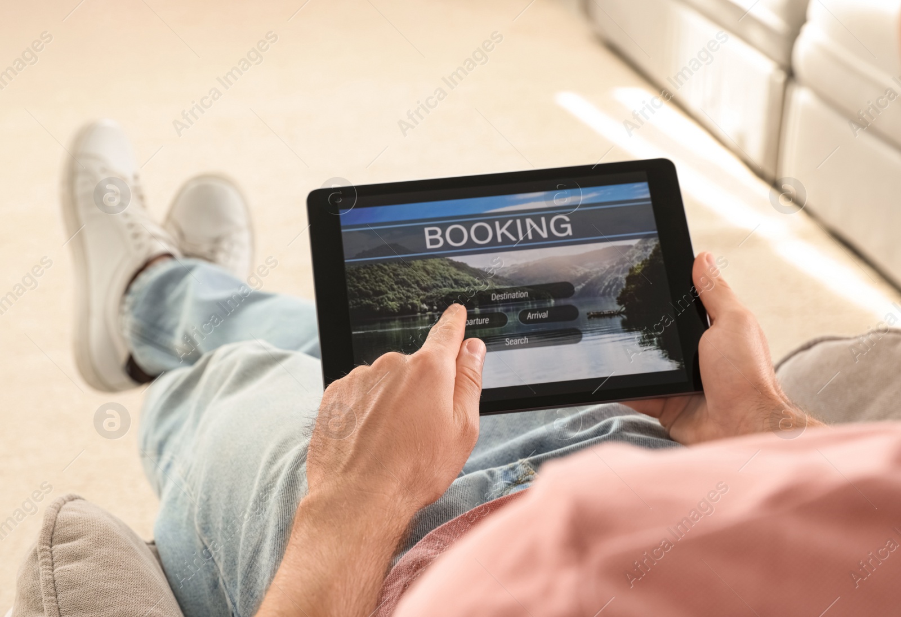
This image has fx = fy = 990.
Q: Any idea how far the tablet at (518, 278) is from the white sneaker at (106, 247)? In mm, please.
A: 477 millimeters
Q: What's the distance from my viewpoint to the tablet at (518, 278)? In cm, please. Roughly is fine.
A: 63 centimeters
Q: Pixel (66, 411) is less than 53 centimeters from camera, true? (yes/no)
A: no
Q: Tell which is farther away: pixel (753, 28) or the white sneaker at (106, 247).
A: pixel (753, 28)
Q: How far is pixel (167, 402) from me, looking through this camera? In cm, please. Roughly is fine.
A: 76 centimeters
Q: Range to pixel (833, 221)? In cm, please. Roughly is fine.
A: 107 centimeters
